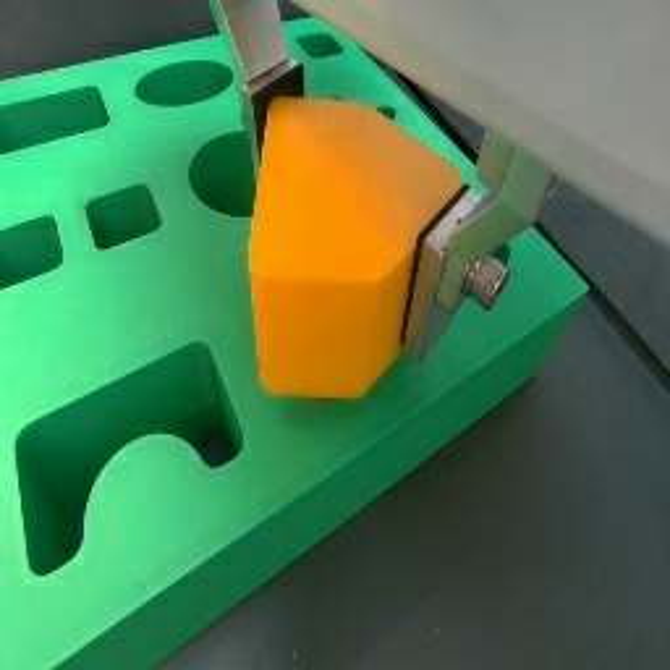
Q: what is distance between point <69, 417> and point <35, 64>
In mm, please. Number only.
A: 225
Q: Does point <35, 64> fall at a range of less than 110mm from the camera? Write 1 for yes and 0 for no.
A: 0
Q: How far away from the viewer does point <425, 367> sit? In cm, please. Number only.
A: 15.1
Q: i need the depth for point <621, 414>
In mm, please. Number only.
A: 210
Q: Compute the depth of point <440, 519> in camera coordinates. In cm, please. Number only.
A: 17.5
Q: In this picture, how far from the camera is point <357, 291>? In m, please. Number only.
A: 0.105
